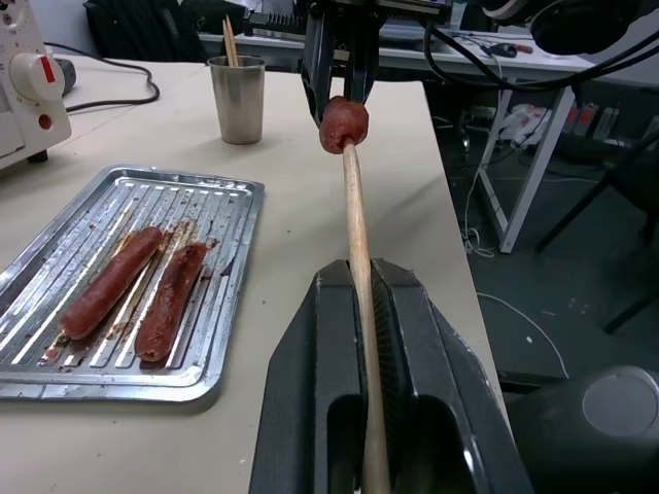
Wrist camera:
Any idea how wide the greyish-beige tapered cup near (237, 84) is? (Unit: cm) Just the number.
5.1
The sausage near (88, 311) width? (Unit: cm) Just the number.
1.8
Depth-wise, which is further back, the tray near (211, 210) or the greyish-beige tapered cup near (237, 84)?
greyish-beige tapered cup
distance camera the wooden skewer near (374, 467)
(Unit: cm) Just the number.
6.5
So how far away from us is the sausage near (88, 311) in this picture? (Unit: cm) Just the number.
21.2
